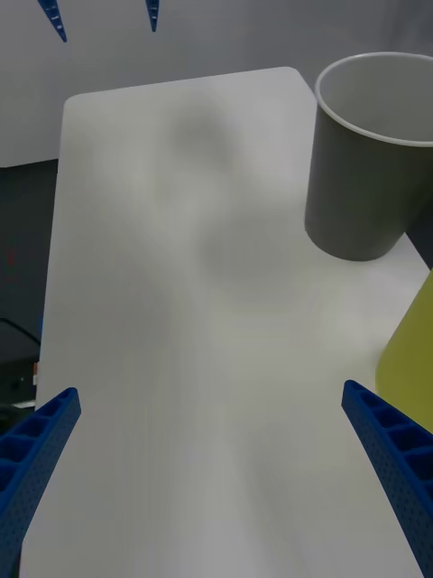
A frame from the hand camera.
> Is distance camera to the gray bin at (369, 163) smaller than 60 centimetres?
Yes
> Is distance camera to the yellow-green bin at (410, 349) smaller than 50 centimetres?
Yes
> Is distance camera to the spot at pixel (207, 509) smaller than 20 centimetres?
No
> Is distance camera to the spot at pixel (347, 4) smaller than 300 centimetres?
Yes
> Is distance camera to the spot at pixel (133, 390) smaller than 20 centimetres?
No
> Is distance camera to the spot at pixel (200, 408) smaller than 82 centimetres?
Yes
